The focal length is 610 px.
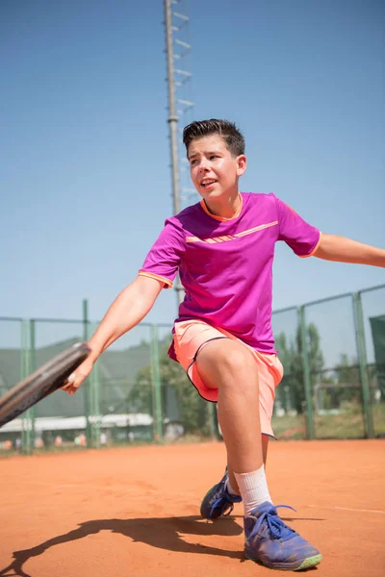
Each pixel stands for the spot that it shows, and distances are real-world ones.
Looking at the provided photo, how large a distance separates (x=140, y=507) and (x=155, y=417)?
1156 centimetres

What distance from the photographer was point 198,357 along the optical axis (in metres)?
2.84

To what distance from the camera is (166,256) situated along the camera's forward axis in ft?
9.80

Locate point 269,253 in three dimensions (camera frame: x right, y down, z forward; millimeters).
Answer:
(410, -186, 3199)

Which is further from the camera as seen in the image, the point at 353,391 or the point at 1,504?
the point at 353,391

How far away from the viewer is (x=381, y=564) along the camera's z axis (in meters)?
2.36

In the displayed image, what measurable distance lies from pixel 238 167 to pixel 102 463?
22.8 ft

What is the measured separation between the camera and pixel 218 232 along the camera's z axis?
314 cm

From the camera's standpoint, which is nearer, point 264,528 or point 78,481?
point 264,528

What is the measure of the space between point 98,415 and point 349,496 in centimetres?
1122

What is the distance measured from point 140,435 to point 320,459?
8.13 meters

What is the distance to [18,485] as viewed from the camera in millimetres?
5746

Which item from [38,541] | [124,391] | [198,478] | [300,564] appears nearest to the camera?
[300,564]

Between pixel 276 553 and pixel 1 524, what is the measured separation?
6.12 feet

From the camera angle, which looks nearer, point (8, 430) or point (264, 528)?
point (264, 528)

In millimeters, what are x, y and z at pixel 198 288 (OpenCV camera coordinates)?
(32, 2, 3098)

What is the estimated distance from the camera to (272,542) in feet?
8.04

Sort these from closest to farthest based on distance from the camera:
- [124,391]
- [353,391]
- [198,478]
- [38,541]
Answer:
[38,541]
[198,478]
[353,391]
[124,391]

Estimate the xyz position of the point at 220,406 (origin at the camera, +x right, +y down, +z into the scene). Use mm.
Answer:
(125, 517, 2654)

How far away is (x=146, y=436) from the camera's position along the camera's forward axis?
15.2 m

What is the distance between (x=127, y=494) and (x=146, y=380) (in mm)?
11133

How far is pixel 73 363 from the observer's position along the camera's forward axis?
84.9 inches

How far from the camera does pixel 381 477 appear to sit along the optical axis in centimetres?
503
